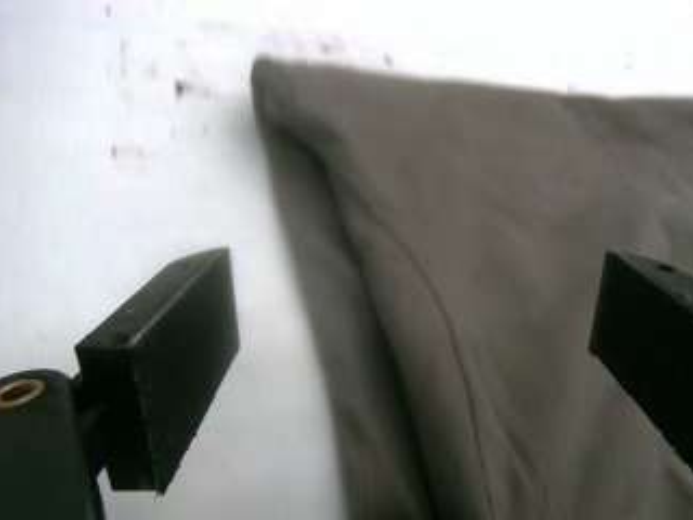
Work out how far the cloth near (x=581, y=269) is from the camera's viewpoint. Measure in cm. No need to be exact. Tell me briefly.

17cm, roughly.

Can you see whether point (x=334, y=219) or point (x=642, y=304) is farther from the camera? Tell me briefly.

Farther: point (x=334, y=219)

Has point (x=297, y=388) got more than 20cm of space between it and the camera? Return a boolean.

False

Find the distance between point (x=113, y=174) and the camera. Measure in cm. No need to be exact. Tell me briefly.

Maybe 16cm.

With point (x=559, y=375) as zero, what's the depth of point (x=626, y=198)? Measure in cm. No need to be exact. Tell me briefly.

7cm more distance.

Taking 8.6cm as the threshold, is point (x=364, y=449) beyond it from the camera? Return a boolean.

True

Point (x=364, y=449) to the cloth near (x=581, y=269), how far? Measure in cm. No need to be exact. Tell me briefly.

It comes to 11cm.

